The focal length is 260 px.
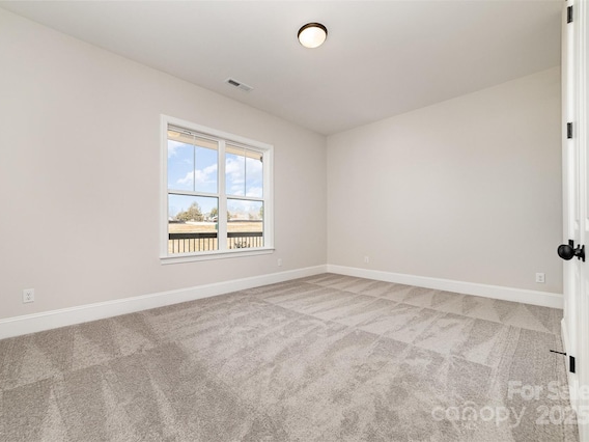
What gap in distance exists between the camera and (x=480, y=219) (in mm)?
3862

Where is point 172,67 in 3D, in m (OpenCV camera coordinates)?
(-1.50, -1.87, 3.18)

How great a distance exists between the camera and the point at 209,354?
204cm

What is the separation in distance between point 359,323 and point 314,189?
126 inches

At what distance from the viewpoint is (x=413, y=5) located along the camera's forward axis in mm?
2349

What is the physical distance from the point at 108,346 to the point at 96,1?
295 centimetres

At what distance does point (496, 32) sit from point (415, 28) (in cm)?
83

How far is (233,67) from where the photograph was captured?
3200mm

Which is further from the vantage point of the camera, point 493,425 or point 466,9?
point 466,9

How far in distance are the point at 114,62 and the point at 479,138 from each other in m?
4.79

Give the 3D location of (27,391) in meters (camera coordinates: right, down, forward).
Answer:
(-1.62, 1.04, 1.53)

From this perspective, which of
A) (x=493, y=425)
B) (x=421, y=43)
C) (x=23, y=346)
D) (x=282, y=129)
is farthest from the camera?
(x=282, y=129)

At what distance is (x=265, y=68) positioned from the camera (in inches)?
127

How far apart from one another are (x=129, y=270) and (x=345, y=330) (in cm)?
247

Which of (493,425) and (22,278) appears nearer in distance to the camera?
(493,425)

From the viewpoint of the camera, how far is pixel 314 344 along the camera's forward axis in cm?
224

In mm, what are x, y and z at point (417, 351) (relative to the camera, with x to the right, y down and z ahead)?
(977, 1042, 2162)

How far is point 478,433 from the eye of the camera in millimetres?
1330

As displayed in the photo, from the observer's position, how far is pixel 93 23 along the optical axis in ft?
8.05

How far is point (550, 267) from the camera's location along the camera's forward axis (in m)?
3.37

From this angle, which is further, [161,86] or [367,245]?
[367,245]

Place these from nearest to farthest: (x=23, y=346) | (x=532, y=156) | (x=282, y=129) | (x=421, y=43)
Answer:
(x=23, y=346)
(x=421, y=43)
(x=532, y=156)
(x=282, y=129)

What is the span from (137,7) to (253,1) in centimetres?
104
